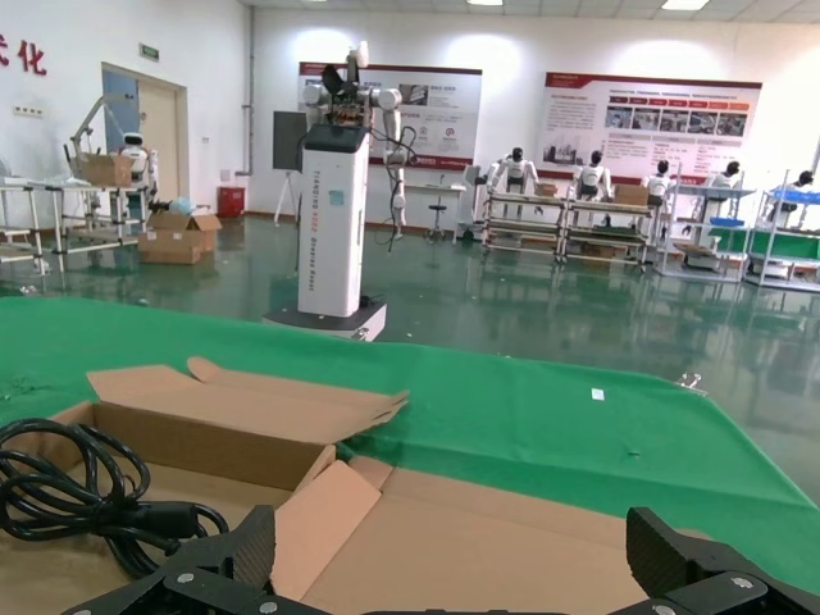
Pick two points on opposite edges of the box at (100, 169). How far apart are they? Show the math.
True size ≈ 41.3 cm
Opposite edges: (81, 169), (129, 171)
Size in pixels = √((129 - 81)² + (171 - 169)²) = 48 px
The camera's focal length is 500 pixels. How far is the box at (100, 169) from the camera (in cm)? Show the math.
Distance = focal length · true size / size in pixels = 500 · 41.3 / 48 = 430.2 cm
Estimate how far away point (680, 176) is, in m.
6.179
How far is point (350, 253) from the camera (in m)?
2.546
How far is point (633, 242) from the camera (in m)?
5.859
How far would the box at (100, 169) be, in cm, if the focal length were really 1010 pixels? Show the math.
Distance = focal length · true size / size in pixels = 1010 · 41.3 / 48 = 869.0 cm
